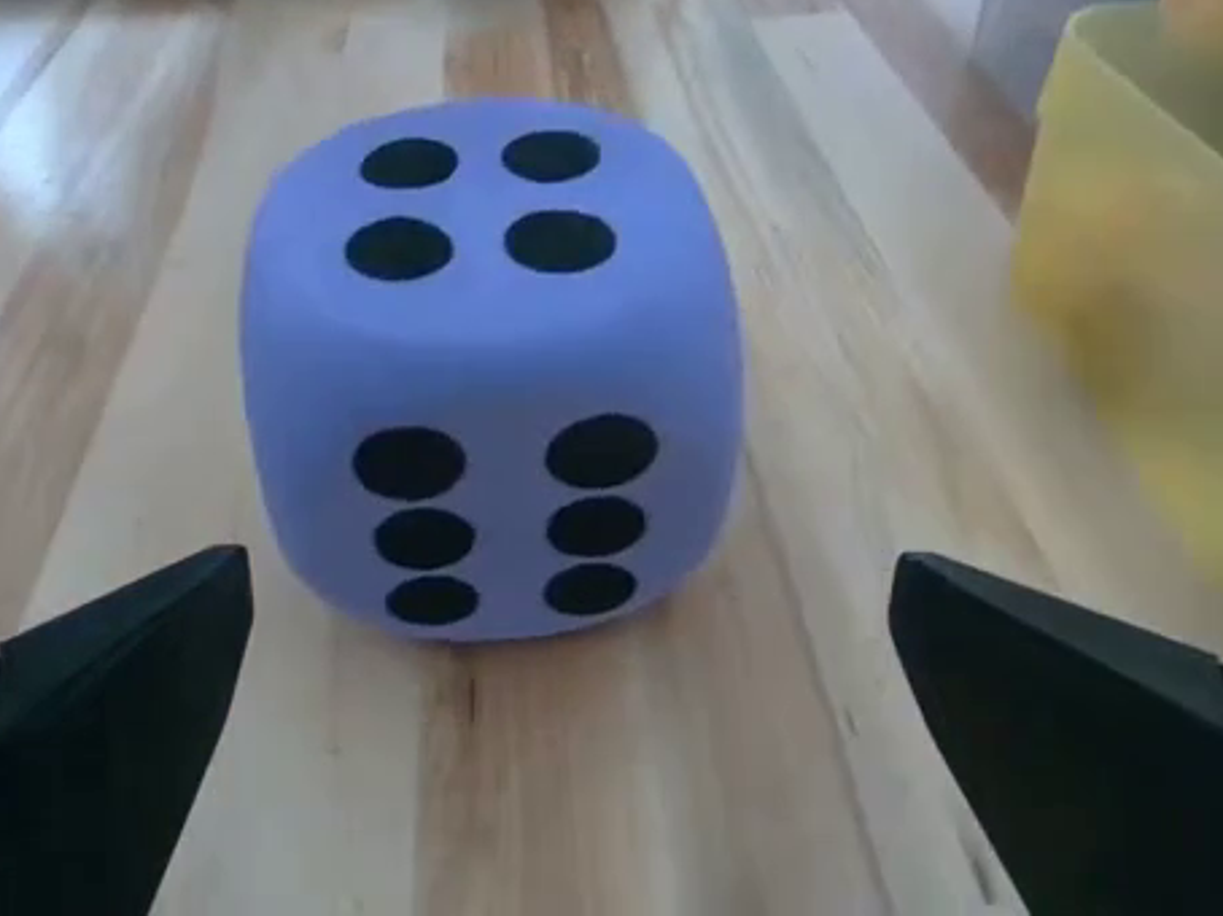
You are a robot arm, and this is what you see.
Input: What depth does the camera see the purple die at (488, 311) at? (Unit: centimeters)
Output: approx. 12.6cm
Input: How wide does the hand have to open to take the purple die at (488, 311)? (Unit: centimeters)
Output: approx. 7.6cm
